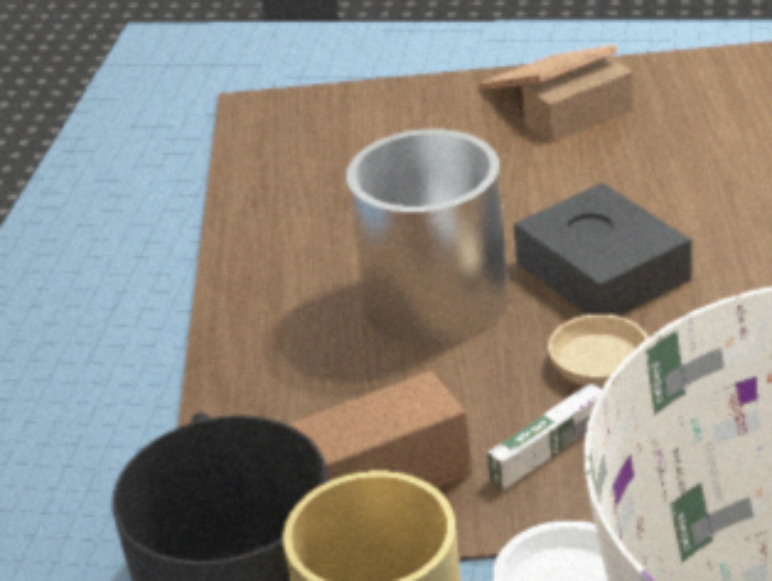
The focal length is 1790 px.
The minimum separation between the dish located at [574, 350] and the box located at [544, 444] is 1.3 centimetres.
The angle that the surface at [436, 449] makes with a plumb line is 0°.
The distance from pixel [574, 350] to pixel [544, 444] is 8.9 centimetres.
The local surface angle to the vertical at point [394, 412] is 90°.
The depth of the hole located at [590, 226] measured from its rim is 0.3 centimetres.
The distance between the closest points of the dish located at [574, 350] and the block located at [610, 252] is 0.8 centimetres.
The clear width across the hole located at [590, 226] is 2.7 centimetres.
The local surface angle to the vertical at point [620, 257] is 88°.
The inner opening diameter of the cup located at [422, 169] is 7.5 centimetres.
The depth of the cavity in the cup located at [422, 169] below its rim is 8.4 centimetres.
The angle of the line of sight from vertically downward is 54°.
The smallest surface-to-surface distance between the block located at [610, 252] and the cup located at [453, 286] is 1.6 centimetres.
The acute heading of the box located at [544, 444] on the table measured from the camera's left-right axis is 41°.
